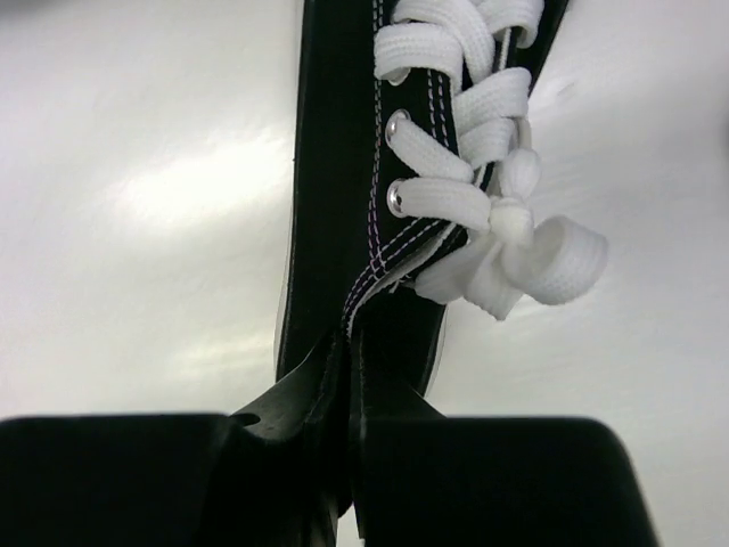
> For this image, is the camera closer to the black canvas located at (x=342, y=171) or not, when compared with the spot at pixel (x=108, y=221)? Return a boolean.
true
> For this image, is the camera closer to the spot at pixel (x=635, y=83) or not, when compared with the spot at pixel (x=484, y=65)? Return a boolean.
false
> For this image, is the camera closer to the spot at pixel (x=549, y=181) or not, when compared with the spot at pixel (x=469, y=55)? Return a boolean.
false
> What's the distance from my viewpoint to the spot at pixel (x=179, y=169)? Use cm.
18.7 cm from the camera.
